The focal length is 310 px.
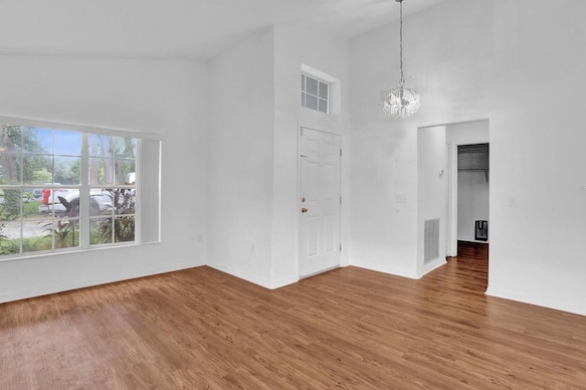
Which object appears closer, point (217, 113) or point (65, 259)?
point (65, 259)

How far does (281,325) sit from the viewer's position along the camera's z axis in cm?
300

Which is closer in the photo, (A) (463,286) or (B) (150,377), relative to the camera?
(B) (150,377)

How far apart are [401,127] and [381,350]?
3196 millimetres

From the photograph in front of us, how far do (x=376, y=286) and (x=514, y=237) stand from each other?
174 centimetres

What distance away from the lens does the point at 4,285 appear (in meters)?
3.57

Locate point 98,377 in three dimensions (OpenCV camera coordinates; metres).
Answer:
(-1.35, 1.26, 2.19)

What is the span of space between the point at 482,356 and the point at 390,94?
2.96 metres

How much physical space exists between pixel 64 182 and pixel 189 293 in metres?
2.16

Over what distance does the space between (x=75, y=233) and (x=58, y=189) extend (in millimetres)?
609

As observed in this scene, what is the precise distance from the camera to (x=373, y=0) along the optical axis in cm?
386

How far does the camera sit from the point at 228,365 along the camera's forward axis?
233cm

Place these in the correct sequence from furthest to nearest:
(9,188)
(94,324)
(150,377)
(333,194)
(333,194), (9,188), (94,324), (150,377)

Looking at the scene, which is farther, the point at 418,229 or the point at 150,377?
the point at 418,229

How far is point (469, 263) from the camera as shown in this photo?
5362mm

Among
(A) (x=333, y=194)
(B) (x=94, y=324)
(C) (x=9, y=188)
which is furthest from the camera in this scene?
(A) (x=333, y=194)

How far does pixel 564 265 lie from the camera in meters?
3.34

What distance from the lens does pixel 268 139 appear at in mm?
4117

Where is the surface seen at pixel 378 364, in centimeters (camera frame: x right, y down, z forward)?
(64, 126, 234)

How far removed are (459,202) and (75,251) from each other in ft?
25.9

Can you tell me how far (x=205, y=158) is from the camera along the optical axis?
5.28 meters

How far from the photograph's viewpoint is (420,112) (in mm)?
4383

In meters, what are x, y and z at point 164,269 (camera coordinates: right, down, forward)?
(-1.99, 1.16, 4.85)
